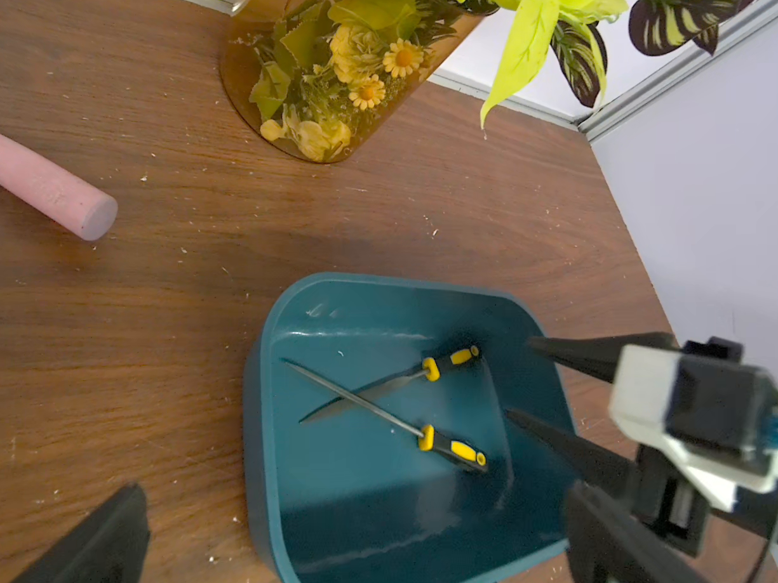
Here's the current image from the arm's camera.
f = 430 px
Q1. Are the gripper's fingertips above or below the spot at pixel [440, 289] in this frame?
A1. Below

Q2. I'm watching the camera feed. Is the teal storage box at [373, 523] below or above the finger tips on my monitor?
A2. Below

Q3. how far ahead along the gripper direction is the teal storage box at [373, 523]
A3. 11.1 centimetres

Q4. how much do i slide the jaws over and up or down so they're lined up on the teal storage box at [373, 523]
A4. Right 1.4 centimetres and down 18.2 centimetres

